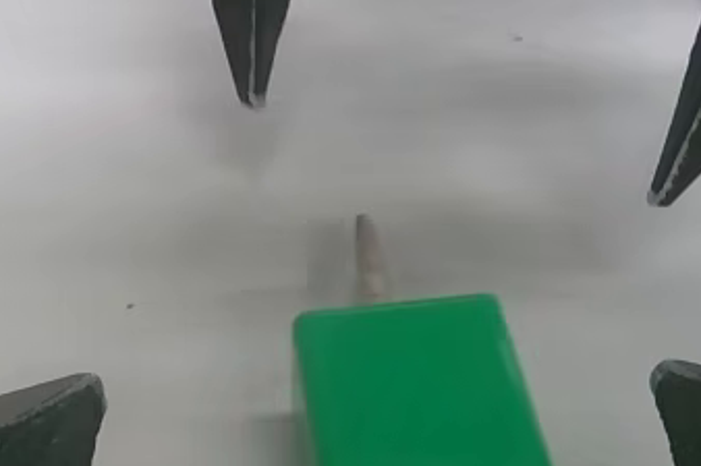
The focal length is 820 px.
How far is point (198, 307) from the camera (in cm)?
14.4
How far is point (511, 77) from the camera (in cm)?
18.5
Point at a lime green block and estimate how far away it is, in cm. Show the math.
Position in the image: (424, 438)
Edges: (307, 450), (536, 423)
Span in pixels = √((536 − 307)² + (450 − 423)²) = 231 px
Real span ≈ 2.8 cm
Distance from the camera = focal length × real span / span in pixels = 820 × 2.8 / 231 = 9.9 cm
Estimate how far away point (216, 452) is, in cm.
12.7
